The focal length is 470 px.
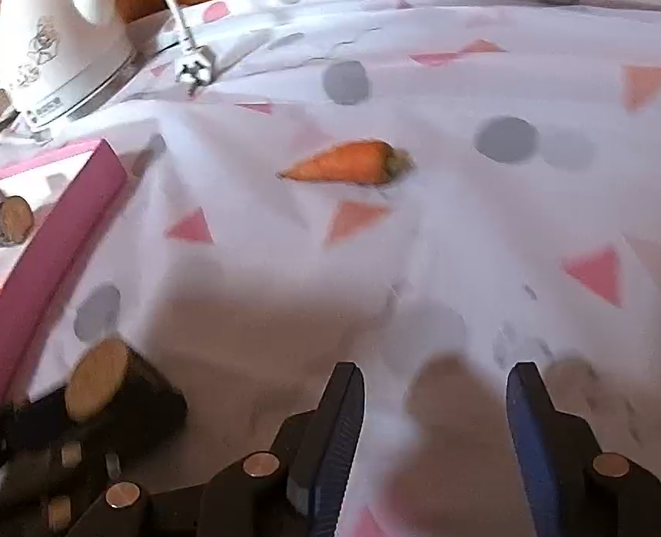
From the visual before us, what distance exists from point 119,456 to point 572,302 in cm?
16.1

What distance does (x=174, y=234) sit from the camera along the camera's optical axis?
0.754ft

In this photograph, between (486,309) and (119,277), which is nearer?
(486,309)

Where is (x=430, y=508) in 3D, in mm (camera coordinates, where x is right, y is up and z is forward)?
(26, -69, 121)

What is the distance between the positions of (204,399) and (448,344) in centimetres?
9.0

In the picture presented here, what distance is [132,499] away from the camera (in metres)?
0.074

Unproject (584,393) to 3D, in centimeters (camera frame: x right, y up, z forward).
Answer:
(7.6, -4.0, 12.7)

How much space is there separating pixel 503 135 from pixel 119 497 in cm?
21.4

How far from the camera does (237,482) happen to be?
0.078 meters

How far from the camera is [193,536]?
7.3 cm

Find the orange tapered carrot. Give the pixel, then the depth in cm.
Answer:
[344, 163], 21.2 cm

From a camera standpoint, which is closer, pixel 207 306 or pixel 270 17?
pixel 207 306

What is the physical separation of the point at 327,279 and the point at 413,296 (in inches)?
1.42

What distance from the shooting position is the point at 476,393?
139 millimetres

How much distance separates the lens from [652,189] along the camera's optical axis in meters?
0.166

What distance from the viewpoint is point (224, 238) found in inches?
8.58

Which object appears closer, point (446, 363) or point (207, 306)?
point (446, 363)

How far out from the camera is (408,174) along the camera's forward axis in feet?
0.702
